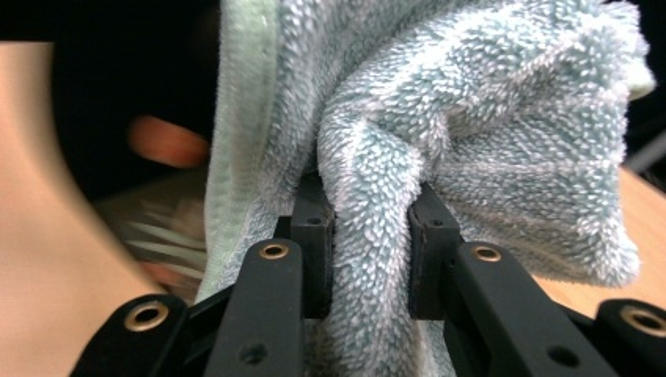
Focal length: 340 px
Which one is deeper in the image, the spot at (x=643, y=211) or the spot at (x=358, y=120)? Use a full sentence.
Of the pair the spot at (x=358, y=120) and the spot at (x=643, y=211), the one farther out is the spot at (x=643, y=211).
Along the viewing direction, how far away is the spot at (x=508, y=206)? Use a full sentence.
Along the camera's viewing axis, the spot at (x=508, y=206) is 0.091 meters out.
How far away does the spot at (x=363, y=201) sit from the point where this was shot? Use a full sentence.
In camera coordinates, the spot at (x=363, y=201) has a depth of 0.080 meters.
